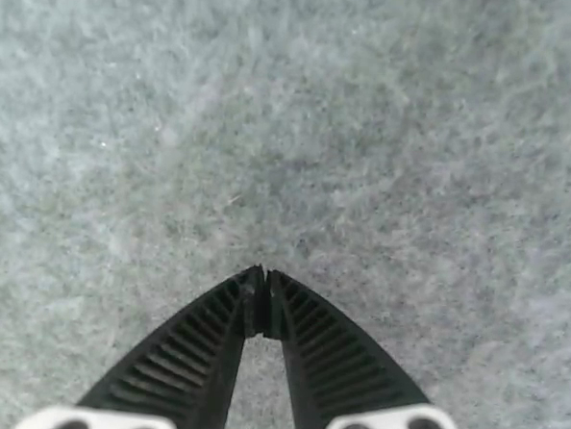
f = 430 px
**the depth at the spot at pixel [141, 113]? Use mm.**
approximately 117 mm

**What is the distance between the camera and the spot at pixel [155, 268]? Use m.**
approximately 0.127 m

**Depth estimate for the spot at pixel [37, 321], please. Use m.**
approximately 0.131 m

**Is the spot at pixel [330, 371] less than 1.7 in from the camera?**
no

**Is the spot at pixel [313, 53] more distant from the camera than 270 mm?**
no

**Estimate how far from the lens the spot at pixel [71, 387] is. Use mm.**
approximately 137 mm

